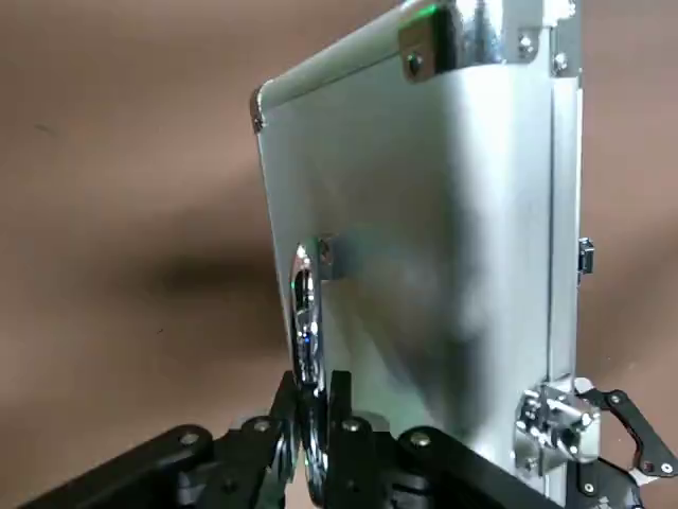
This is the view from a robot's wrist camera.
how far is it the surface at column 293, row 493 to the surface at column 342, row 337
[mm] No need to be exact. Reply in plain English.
Straight line: 363 mm.

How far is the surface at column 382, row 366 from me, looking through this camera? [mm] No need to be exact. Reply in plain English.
Roughly 151 mm from the viewpoint.

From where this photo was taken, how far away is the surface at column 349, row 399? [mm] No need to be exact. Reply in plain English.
Close to 128 mm.

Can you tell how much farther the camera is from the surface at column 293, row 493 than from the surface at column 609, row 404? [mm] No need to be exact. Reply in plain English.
152 mm behind.

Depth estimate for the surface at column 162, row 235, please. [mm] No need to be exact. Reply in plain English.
It's 375 mm away.

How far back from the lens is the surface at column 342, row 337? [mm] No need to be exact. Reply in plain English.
171 mm from the camera.

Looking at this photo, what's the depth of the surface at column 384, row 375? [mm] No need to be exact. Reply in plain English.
About 152 mm from the camera.

